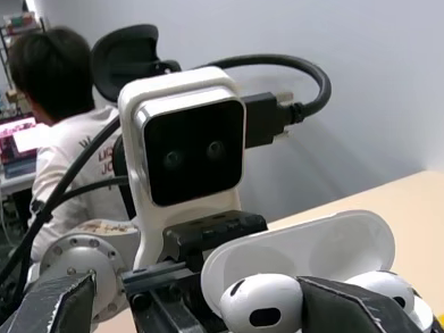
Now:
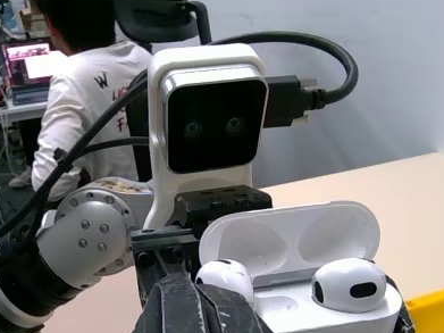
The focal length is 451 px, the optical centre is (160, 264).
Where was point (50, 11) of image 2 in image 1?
[29, 89]
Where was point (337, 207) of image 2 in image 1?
moved
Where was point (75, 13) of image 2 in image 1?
[55, 85]
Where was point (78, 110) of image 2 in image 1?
hidden
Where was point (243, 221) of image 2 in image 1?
moved
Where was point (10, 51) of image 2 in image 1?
out of view
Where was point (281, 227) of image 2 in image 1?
moved
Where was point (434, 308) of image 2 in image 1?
out of view
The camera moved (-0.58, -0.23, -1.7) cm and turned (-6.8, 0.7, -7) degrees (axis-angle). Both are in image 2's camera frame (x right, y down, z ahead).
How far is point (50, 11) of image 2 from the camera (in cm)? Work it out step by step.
Same point in image 1: (29, 89)
Lens distortion: small
Without the rotation = (29, 89) rotated by (6.8, -0.7, 7) degrees = (42, 7)
Parallax in x = 42 - 50 = -8 px, too small to triangulate
Depth by eye ≈ 99.9 cm
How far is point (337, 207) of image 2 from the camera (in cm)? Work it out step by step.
Same point in image 1: it moved, so can't triangulate
Depth by eye ≈ 12.3 cm
